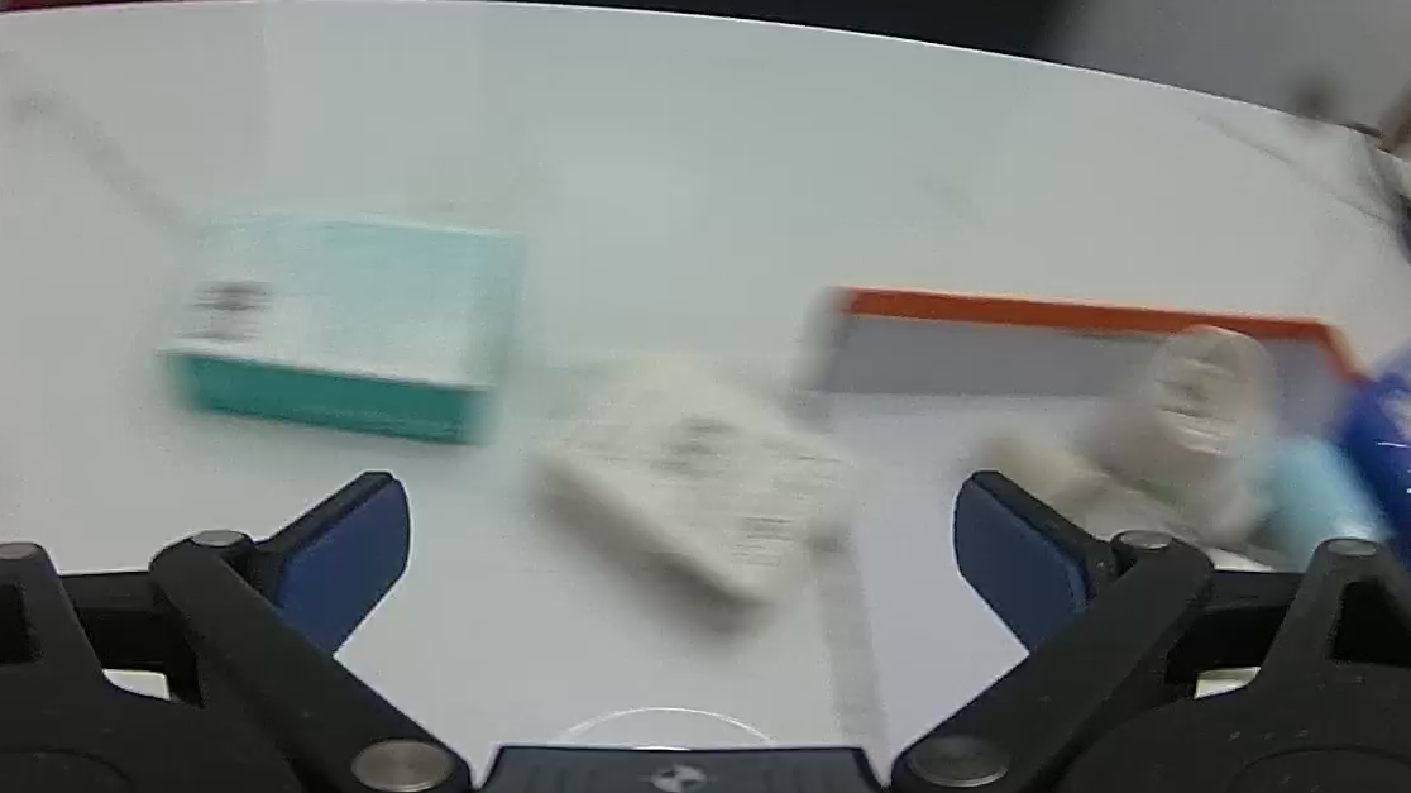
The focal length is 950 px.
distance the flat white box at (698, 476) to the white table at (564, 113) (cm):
21.6
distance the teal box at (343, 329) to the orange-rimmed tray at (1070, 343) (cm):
25.1
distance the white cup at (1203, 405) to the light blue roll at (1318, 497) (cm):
5.8
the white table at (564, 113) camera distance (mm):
429
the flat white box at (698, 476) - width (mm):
83
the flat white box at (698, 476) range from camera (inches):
10.6
